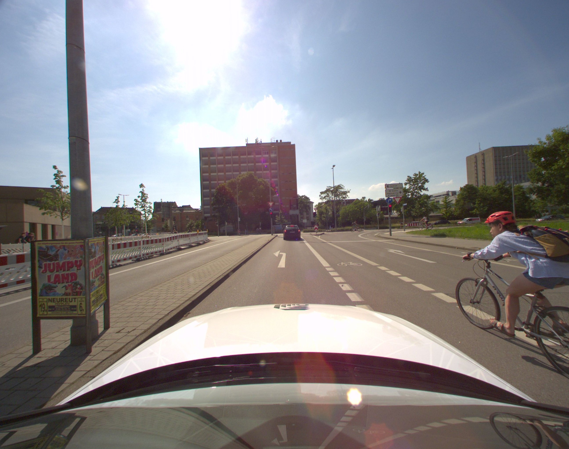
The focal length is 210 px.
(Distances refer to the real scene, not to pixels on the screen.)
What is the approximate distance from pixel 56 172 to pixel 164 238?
7.96 m

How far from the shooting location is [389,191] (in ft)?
69.6

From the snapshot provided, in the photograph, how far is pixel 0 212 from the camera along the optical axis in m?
18.9

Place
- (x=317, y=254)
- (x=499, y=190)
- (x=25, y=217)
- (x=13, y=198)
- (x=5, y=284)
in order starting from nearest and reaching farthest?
(x=5, y=284)
(x=317, y=254)
(x=25, y=217)
(x=13, y=198)
(x=499, y=190)

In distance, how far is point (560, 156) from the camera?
67.2 ft

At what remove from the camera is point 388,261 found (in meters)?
8.36

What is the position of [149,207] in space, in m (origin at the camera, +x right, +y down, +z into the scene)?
(-13.16, -1.45, 20.11)

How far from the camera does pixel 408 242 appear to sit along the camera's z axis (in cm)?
1586

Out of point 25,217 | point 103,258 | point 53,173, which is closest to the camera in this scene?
point 103,258

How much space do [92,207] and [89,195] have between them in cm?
16

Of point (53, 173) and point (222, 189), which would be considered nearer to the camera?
point (53, 173)

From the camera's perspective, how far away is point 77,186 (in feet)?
8.57

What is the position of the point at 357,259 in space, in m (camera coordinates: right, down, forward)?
(2.87, 1.50, 8.93)

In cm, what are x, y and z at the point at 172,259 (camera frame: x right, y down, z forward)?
(-587, 182, 1076)

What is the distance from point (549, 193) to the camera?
63213 mm

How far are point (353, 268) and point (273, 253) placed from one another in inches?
195

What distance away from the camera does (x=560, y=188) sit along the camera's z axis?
5627 cm

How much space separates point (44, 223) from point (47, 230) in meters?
1.46

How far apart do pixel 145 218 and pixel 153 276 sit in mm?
16014

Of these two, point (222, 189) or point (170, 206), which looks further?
point (222, 189)

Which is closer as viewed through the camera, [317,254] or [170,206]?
[317,254]

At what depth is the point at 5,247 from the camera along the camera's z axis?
16.9 metres

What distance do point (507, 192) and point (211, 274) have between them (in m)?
98.1
